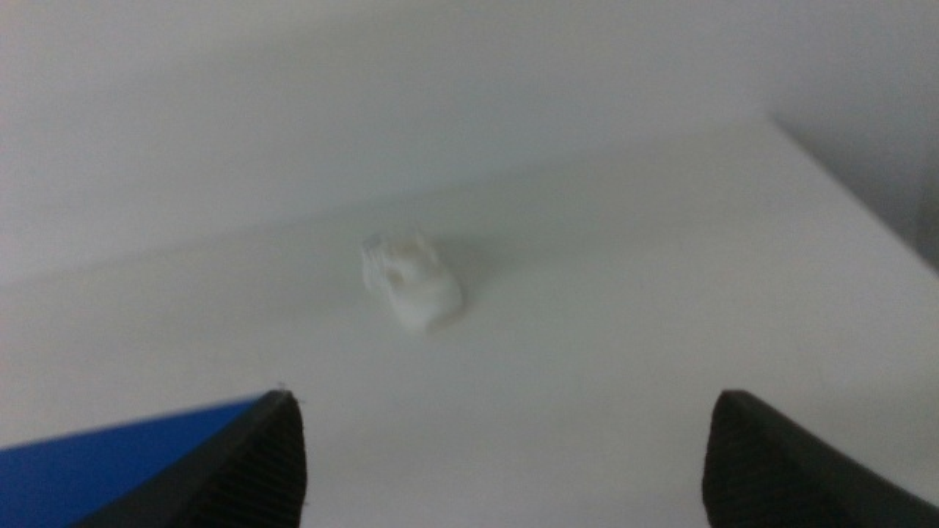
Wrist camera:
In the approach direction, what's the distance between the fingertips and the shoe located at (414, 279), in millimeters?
Roughly 325 millimeters ahead of the tips.
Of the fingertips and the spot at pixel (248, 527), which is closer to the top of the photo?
The fingertips are nearer the top of the photo than the spot at pixel (248, 527).
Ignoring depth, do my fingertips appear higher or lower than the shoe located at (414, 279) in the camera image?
The fingertips are lower in the camera image.
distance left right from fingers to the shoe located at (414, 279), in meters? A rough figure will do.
Roughly 0.04 meters left.
